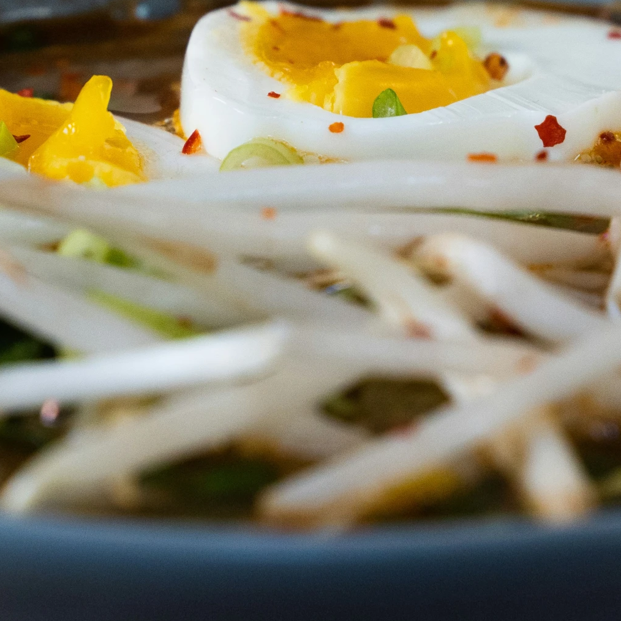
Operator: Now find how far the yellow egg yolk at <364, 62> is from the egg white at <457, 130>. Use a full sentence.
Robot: The vector from the egg white at <457, 130> to the yellow egg yolk at <364, 62> has a length of 0.013 metres.
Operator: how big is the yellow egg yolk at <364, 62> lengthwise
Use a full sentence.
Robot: At full length, the yellow egg yolk at <364, 62> measures close to 0.026 metres.
